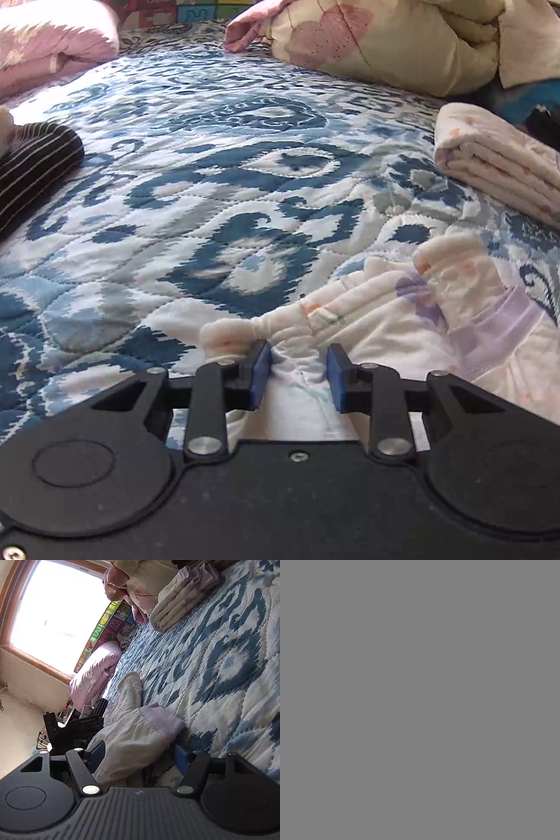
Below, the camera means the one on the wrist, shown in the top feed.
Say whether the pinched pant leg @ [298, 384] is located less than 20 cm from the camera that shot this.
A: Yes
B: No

A

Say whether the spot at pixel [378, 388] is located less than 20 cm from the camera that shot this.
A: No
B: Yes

B

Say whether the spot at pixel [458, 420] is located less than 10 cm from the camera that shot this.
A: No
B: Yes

B

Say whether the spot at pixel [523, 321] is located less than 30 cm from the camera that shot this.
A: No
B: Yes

B

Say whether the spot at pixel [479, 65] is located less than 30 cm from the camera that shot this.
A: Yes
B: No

B

